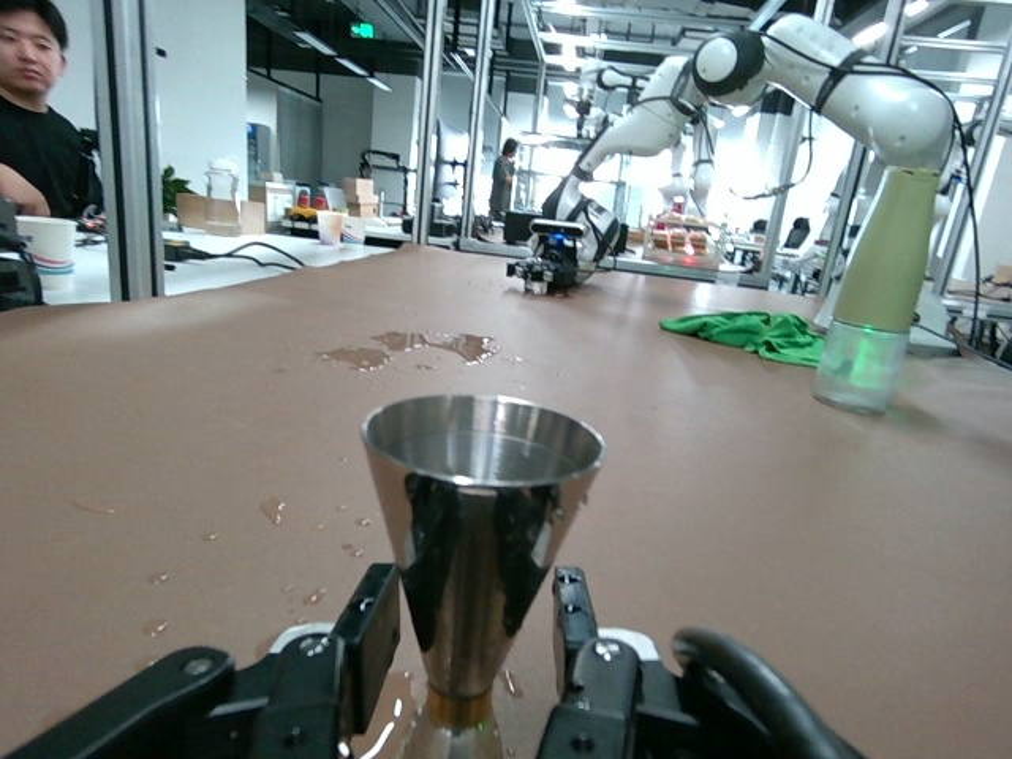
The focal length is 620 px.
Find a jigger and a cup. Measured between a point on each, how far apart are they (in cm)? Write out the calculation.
Jigger: at (468, 494), depth ≈ 9.8 cm
Cup: at (51, 245), depth ≈ 77.5 cm
Gap in the image plane ≈ 61.2 cm
Depth gap = 77.5 - 9.8 = 67.7 cm
Straight-line distance = √(gap in the image plane² + depth gap²) = √(61.2² + 67.7²) = 91.3 cm
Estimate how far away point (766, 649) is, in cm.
24.6
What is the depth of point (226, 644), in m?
0.22
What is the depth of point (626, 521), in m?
0.34
